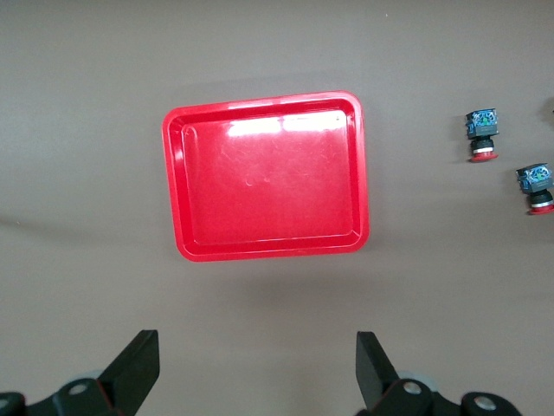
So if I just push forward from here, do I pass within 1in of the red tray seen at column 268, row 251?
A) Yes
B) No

B) No

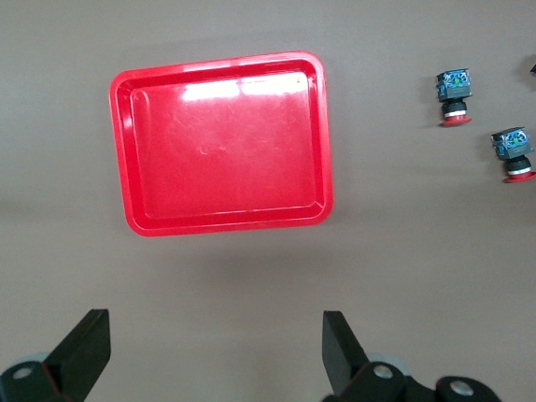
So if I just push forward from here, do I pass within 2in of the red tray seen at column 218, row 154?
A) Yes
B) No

B) No

